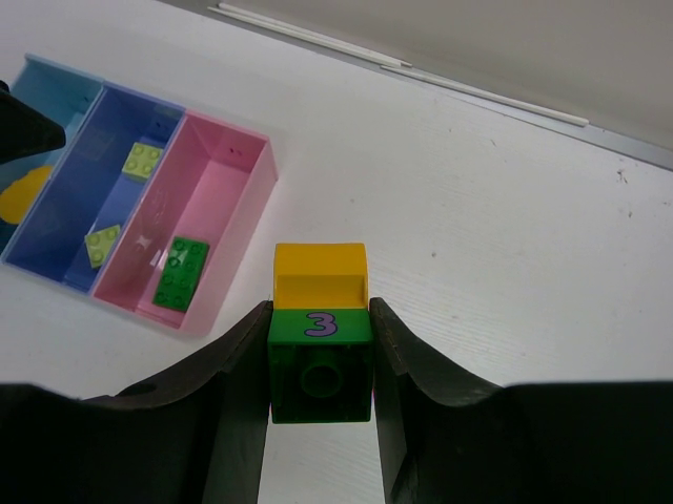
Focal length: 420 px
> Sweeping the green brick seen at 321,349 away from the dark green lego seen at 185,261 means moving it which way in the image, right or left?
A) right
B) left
A
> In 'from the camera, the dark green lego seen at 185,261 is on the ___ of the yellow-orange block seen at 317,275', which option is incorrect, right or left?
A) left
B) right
B
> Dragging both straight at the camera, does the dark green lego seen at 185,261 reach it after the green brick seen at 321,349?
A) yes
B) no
A
